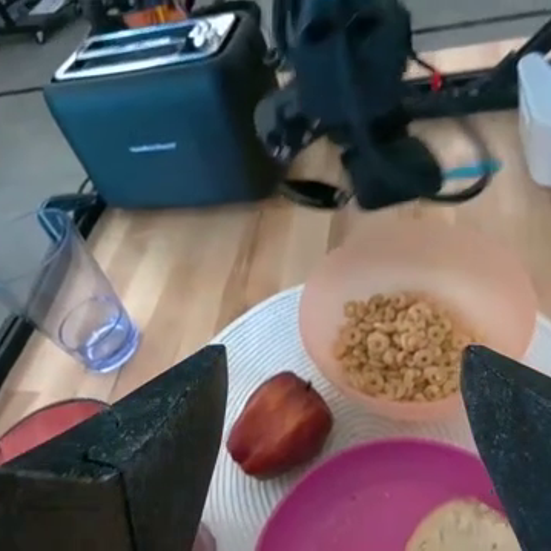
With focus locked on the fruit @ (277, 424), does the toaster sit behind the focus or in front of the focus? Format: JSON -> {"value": "behind the focus"}
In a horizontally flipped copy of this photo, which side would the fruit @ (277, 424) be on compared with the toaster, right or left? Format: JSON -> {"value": "left"}
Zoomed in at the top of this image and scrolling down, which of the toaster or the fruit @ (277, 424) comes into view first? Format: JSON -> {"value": "the toaster"}
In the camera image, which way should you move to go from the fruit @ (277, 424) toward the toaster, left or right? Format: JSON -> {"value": "left"}
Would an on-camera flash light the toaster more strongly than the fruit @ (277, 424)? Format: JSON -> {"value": "no"}
